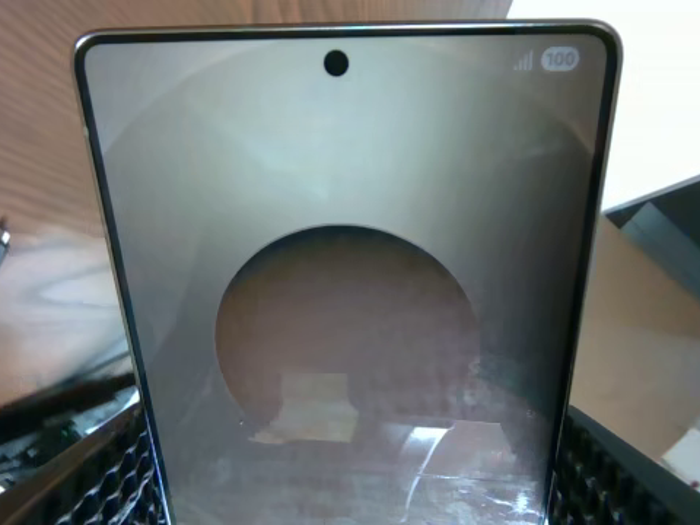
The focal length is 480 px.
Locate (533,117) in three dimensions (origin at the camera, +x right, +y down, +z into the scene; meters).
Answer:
(0.026, -0.021, 0.067)

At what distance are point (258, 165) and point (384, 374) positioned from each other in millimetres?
41

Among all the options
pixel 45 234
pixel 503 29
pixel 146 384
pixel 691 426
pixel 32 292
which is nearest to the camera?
pixel 503 29

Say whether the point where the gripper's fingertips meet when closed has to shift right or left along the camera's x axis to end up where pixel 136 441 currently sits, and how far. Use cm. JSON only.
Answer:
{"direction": "left", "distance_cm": 3.9}

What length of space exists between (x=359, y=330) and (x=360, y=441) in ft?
0.076

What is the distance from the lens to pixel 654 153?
0.698 meters

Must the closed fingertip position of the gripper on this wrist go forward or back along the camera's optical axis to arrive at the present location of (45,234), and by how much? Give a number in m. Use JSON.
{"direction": "forward", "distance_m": 0.195}

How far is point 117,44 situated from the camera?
0.221 feet

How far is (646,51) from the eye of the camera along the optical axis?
0.552 meters

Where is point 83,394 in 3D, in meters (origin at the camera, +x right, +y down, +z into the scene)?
(-0.300, 0.149, 0.541)

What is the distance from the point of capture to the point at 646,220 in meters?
0.968

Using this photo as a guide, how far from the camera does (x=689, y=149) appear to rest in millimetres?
633

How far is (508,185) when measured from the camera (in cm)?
7.1

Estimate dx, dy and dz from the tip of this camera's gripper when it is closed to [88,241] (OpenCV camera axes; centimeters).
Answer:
(-18.3, -4.8, 23.6)

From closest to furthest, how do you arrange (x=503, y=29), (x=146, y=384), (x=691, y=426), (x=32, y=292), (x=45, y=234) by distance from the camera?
1. (x=503, y=29)
2. (x=146, y=384)
3. (x=45, y=234)
4. (x=32, y=292)
5. (x=691, y=426)

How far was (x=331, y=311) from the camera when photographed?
0.261ft

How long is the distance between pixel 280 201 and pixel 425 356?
36mm

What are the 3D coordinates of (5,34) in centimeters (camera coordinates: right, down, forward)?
(-12.9, -8.5, 18.0)

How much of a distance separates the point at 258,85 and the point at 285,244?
0.024m

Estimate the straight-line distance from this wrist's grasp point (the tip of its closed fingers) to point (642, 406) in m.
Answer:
1.051

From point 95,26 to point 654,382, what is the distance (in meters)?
1.081

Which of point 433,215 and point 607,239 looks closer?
point 433,215

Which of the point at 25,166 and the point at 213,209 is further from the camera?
the point at 25,166

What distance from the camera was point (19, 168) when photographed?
0.236 metres

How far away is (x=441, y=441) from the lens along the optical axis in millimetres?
87

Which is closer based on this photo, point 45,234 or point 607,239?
point 45,234

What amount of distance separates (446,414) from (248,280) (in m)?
0.043
